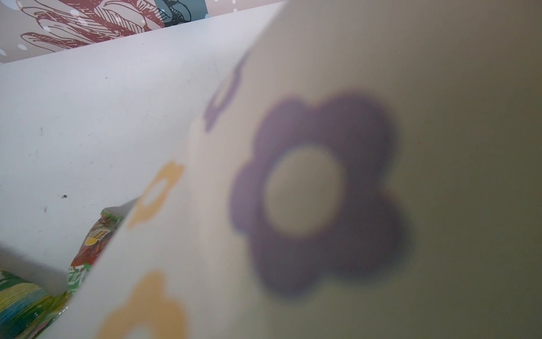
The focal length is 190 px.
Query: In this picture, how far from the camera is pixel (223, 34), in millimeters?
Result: Pixel (223, 34) sits 365 millimeters from the camera.
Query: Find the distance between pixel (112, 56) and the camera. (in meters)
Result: The depth of pixel (112, 56) is 0.335 meters.
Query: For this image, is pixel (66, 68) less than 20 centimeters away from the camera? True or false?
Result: false
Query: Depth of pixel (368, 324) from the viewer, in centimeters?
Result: Pixel (368, 324) lies at roughly 6.0 centimeters from the camera.
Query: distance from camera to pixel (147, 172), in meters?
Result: Pixel (147, 172) appears at a camera distance of 0.269 meters.
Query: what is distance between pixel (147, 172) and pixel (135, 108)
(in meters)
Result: Between pixel (147, 172) and pixel (135, 108), the distance is 0.107 meters.
